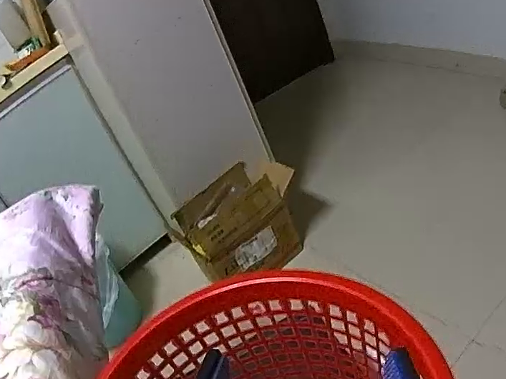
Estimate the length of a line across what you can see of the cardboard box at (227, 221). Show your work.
Real span ≈ 29.8 cm
Edges: (180, 231), (288, 209)
Span in pixels = sqrt((288 - 180)^2 + (231 - 209)^2) = 110 px
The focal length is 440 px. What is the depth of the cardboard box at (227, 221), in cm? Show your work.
Depth = focal length * real span / span in pixels = 440 * 29.8 / 110 = 119.2 cm
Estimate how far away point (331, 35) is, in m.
2.267
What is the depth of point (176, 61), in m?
0.968
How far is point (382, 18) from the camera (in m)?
1.948
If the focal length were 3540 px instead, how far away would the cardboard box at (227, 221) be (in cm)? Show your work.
Depth = focal length * real span / span in pixels = 3540 * 29.8 / 110 = 959.0 cm
